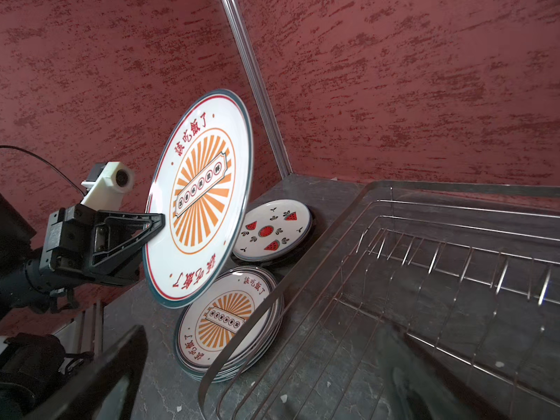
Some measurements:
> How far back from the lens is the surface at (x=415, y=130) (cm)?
The camera is 52 cm from the surface at (x=415, y=130).
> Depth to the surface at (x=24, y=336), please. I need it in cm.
33 cm from the camera.
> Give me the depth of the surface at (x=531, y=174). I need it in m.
Looks like 0.43 m.
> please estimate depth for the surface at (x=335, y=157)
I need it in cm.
Estimated at 73 cm.
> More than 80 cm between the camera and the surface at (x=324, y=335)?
nope
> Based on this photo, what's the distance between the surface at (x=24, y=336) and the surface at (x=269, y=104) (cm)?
approx 80 cm
